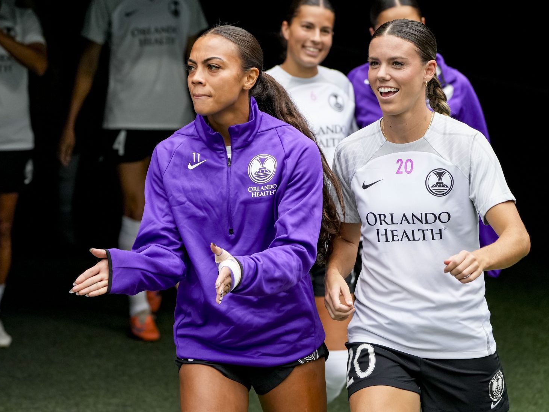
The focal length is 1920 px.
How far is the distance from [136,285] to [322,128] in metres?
3.05

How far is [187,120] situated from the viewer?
38.7ft

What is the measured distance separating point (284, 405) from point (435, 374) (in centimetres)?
45

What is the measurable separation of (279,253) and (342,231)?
0.96m

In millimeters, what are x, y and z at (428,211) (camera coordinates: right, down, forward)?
(446, 16, 5553)

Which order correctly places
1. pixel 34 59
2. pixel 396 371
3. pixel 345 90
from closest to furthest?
1. pixel 396 371
2. pixel 345 90
3. pixel 34 59

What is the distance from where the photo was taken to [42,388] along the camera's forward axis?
31.0ft

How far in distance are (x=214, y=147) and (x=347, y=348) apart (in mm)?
762

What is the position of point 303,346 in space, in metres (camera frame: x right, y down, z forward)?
(0.08, 0.41, 5.57)

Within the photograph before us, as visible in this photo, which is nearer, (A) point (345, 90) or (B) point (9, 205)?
(A) point (345, 90)

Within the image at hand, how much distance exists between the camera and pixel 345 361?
7.95 metres

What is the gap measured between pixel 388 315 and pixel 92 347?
5.46m

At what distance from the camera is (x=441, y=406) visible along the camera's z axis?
5.63m

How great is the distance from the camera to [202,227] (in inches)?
215

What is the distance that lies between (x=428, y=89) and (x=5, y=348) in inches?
192

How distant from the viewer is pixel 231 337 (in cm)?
543

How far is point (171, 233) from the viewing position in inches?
216

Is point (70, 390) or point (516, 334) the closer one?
point (70, 390)

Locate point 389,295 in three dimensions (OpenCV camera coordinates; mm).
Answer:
(336, 261, 5619)

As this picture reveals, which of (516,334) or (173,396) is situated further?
(516,334)

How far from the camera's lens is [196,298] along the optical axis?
5.50 metres

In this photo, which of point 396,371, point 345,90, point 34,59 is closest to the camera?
point 396,371

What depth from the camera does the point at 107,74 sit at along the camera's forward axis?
1556cm
